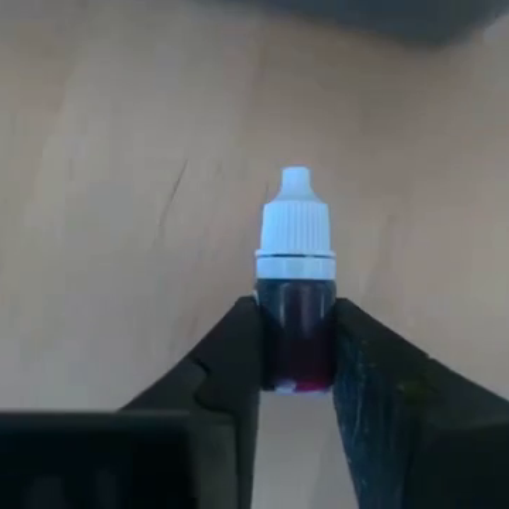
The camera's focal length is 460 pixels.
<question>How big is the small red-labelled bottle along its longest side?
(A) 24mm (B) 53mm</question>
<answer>B</answer>
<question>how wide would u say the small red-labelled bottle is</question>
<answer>17mm</answer>
